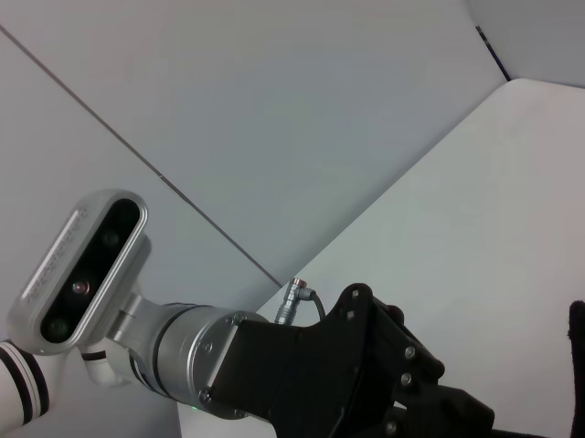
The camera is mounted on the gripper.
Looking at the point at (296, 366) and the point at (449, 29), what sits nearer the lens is the point at (296, 366).
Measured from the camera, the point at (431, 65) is 693 millimeters away.
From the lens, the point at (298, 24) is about 621 millimeters away.
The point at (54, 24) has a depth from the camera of 546 millimeters.
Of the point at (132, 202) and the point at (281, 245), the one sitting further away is the point at (281, 245).
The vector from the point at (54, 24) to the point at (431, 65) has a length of 430 millimeters.
